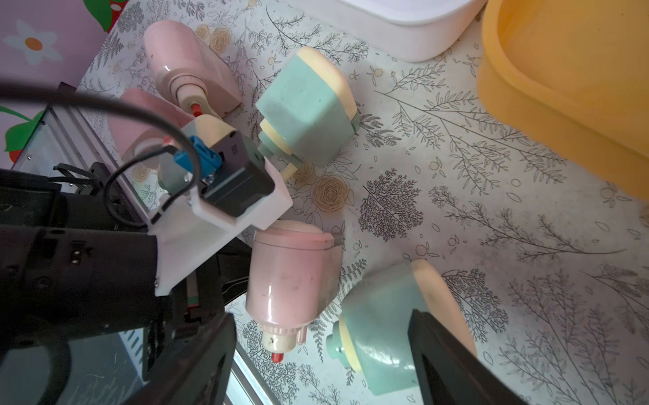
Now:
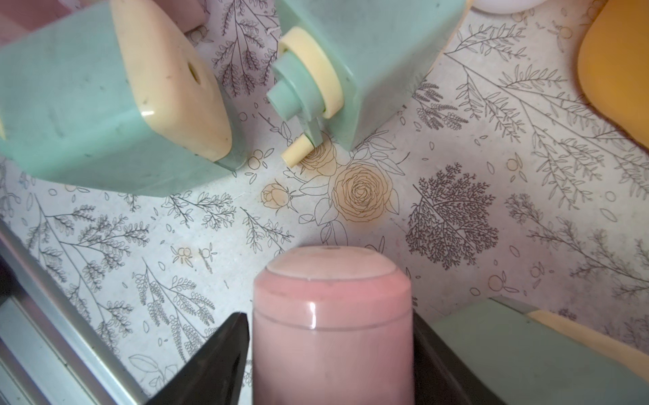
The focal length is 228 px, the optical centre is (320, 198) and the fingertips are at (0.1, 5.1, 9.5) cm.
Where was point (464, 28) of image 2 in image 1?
[398, 74]
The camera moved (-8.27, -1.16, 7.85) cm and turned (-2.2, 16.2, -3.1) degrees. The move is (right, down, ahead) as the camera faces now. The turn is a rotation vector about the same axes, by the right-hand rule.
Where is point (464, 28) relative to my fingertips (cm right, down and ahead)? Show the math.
In image 1: (398, 74)
Lens distortion: small
Corrected for the turn = (398, 74) rotated by (2.2, -16.2, 3.1) degrees = (338, 73)
Parallax in x = 338 − 464 = -126 px
Pixels from centre = 338 − 320 = 18 px
Depth = (focal length × move right − pixels from centre × move ahead) / parallax = (228 × (-8.27) − 18 × 7.85) / (-126) = (-1885.56 − 141.3) / (-126) = -2026.86 / (-126) = 16.1 cm
Right of the camera ≈ 10.2 cm
Down from the camera ≈ -11.2 cm
Offset = (right, down, depth) − fingertips = (10.2, -11.2, 16.1) − (0.1, 5.1, 9.5) = (10.1, -16.3, 6.6) cm
Between the fingers? no
